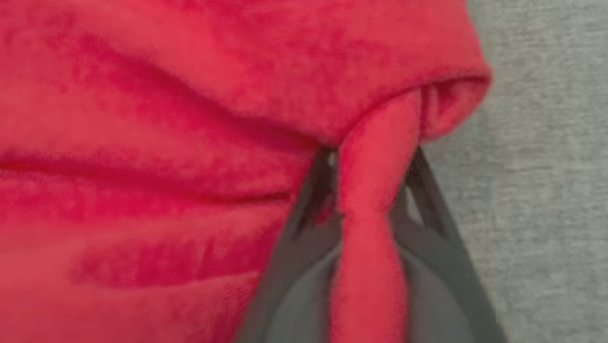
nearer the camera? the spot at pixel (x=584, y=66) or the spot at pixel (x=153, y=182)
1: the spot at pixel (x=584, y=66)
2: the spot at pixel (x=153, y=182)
2
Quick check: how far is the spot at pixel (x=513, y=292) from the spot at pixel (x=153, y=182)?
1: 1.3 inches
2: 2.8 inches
2
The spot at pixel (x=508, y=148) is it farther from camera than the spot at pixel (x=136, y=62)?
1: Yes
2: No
1
